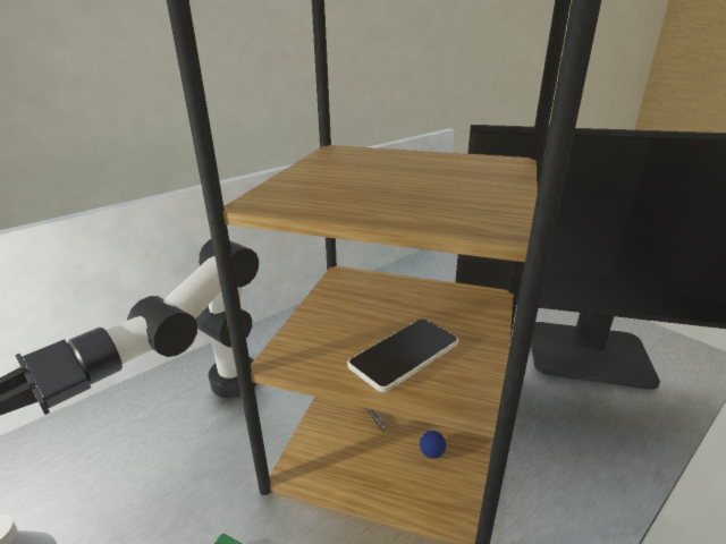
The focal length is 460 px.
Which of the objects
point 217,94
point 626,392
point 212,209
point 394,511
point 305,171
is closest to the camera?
point 212,209

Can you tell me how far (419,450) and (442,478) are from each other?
58mm

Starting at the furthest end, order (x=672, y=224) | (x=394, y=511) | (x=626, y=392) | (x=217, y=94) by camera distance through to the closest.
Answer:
(x=217, y=94) > (x=626, y=392) > (x=672, y=224) > (x=394, y=511)

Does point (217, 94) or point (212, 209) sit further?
point (217, 94)

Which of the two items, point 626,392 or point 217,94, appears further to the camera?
point 217,94

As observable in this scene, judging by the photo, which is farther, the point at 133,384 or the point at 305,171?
the point at 133,384

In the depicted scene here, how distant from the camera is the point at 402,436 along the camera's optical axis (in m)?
0.73

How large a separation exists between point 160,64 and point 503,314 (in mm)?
2488

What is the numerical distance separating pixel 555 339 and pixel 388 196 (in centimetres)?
63.4

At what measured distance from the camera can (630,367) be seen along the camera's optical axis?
869mm

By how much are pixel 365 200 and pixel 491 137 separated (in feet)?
1.27

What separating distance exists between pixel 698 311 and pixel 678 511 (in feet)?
3.31

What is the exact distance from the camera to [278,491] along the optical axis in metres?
0.65

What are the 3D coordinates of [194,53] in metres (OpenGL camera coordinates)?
(-0.141, 0.183, -0.383)

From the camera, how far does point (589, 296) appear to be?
857 millimetres

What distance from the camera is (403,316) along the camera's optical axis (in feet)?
2.15

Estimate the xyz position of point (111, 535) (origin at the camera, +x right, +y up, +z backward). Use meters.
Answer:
(-0.334, -0.350, -0.606)

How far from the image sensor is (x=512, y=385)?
43.1cm

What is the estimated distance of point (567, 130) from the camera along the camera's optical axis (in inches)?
12.49

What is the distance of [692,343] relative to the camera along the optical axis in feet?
3.10

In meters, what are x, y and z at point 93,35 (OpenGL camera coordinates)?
(-1.346, 1.182, -2.278)

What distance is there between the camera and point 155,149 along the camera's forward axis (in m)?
2.61

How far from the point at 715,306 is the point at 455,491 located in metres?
0.58
